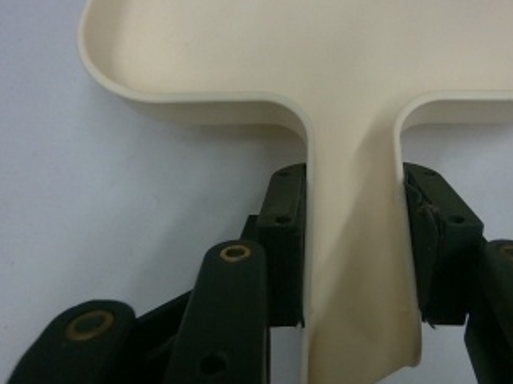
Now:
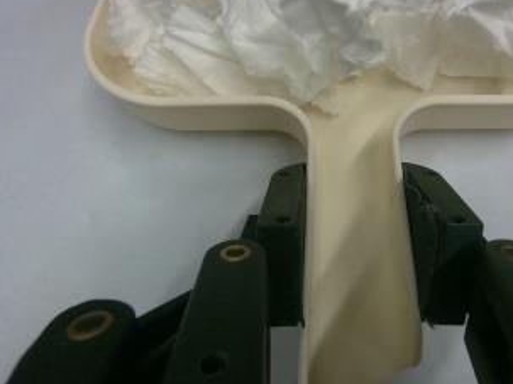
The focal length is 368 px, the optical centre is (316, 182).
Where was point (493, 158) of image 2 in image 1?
[499, 138]
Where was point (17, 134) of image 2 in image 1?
[67, 143]
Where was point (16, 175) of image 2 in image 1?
[76, 181]
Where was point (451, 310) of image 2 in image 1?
on the gripper
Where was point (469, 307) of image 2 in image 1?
on the gripper
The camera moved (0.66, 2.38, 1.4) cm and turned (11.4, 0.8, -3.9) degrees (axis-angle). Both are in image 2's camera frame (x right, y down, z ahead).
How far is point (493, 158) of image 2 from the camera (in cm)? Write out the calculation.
In image 1: (499, 138)
Lens distortion: small
With the camera's turn undone = (499, 138) rotated by (-11.4, -0.8, 3.9) degrees = (493, 224)
Disparity in y = 224 - 158 = 66 px
Pixels from centre = 224 - 182 = 42 px
Depth = (focal length · move down - pixels from centre · move ahead) / disparity = (368 · 2.38 - 42 · 1.4) / 66 = (875.84 - 58.8) / 66 = 817.04 / 66 = 12.4 cm
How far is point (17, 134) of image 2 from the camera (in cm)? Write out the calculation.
In image 1: (67, 143)
Lens distortion: small
With the camera's turn undone = (67, 143) rotated by (-11.4, -0.8, 3.9) degrees = (62, 199)
Disparity in y = 199 - 134 = 65 px
Pixels from centre = 199 - 182 = 17 px
Depth = (focal length · move down - pixels from centre · move ahead) / disparity = (368 · 2.38 - 17 · 1.4) / 65 = (875.84 - 23.8) / 65 = 852.04 / 65 = 13.1 cm
